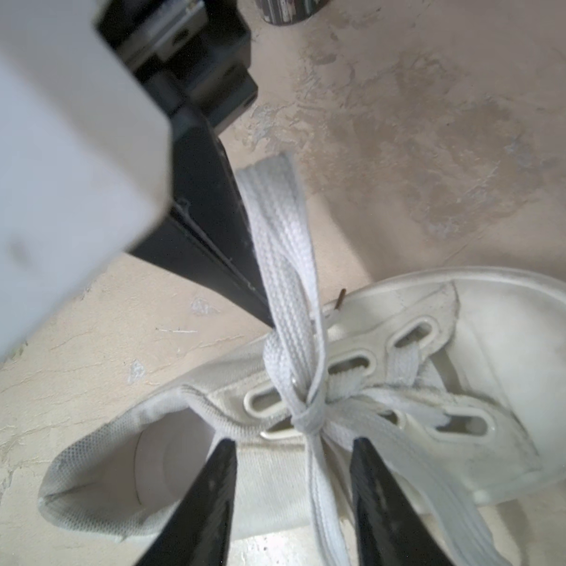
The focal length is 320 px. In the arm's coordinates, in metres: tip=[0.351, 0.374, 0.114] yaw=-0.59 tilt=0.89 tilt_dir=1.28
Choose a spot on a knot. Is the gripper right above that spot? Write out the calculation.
Knot: at (306, 416)
Where the gripper would land: (314, 451)
Gap right in the picture ~ 0.001 m
Gap up in the picture ~ 0.011 m
Picture right, in the arm's axes = (cos(yaw), sin(yaw)) = (cos(-0.59), sin(-0.59)) = (0.831, -0.556)
Picture up, in the arm's axes = (-sin(yaw), cos(yaw)) = (0.556, 0.831)
Move = gap right * picture right + gap up * picture up = 0.001 * (0.831, -0.556) + 0.011 * (0.556, 0.831) = (0.007, 0.009) m
Goal = tip + move = (0.351, 0.374) + (0.007, 0.009) = (0.358, 0.383) m
Length of the move = sqrt(0.007**2 + 0.009**2) = 0.011 m
Lined up (within 0.02 m)? 0.011 < 0.02, so yes
